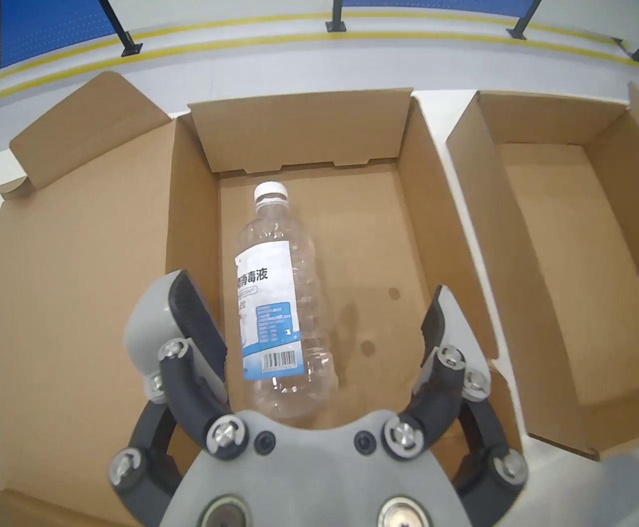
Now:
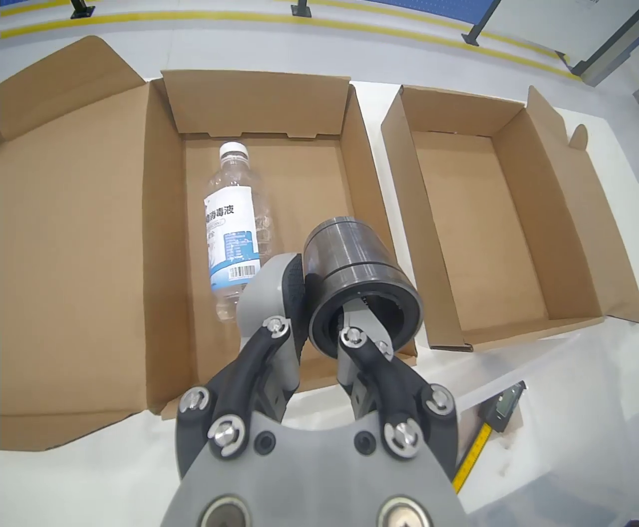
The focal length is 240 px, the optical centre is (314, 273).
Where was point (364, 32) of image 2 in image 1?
[402, 38]
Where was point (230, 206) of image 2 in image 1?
[264, 270]
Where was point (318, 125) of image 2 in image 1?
[372, 149]
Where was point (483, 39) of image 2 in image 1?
[529, 31]
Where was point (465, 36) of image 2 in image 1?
[511, 30]
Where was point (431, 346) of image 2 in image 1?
[531, 434]
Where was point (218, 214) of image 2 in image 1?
[250, 279]
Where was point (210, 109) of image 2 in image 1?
[245, 142]
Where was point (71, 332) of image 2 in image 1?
[88, 424]
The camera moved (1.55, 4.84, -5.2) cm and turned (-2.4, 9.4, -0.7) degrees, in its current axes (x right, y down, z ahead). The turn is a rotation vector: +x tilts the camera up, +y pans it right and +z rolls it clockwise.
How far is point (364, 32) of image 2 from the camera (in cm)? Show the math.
Same point in image 1: (402, 38)
Lens distortion: too large to triangulate
Depth ≈ 162.2 cm
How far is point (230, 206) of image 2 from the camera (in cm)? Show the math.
Same point in image 1: (264, 270)
Lens distortion: small
Without the rotation = (264, 270) rotated by (2.4, -9.4, 0.7) degrees = (221, 259)
Shift in y = 259 - 206 = 53 px
Pixels from centre = 259 - 273 = -14 px
Depth = (focal length × move down - pixels from centre × move ahead) / shift = (240 × 4.84 - (-14) × (-5.2)) / 53 = (1161.6 - 72.8) / 53 = 1088.8 / 53 = 20.5 cm
